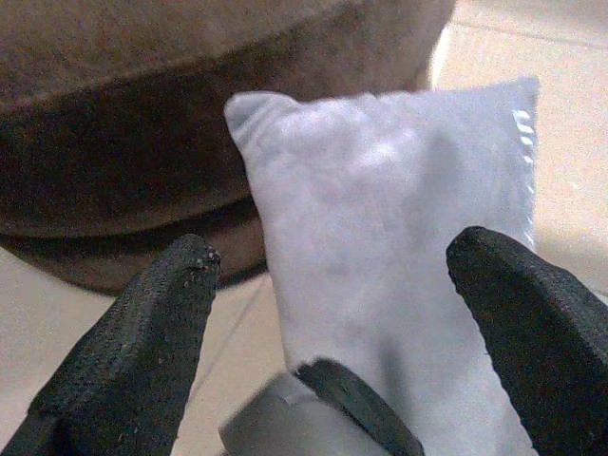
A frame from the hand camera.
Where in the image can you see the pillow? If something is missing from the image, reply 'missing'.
(379, 218)
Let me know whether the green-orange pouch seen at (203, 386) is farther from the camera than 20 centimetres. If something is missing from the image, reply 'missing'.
missing
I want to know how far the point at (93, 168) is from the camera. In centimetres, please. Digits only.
28.3
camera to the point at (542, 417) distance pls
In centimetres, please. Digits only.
6.8
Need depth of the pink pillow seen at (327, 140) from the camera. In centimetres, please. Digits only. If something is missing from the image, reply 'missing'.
missing
